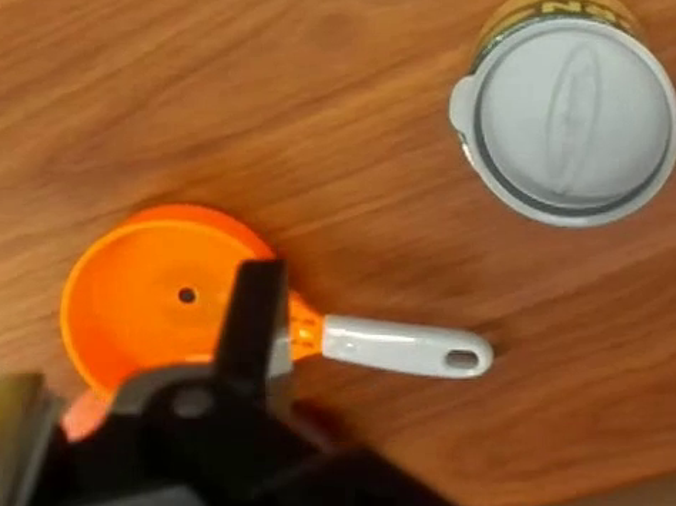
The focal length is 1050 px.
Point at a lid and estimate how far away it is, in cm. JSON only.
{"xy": [565, 117], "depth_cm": 31.8}
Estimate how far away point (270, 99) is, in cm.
39.4
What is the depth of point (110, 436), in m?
0.12
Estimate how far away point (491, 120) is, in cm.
32.6
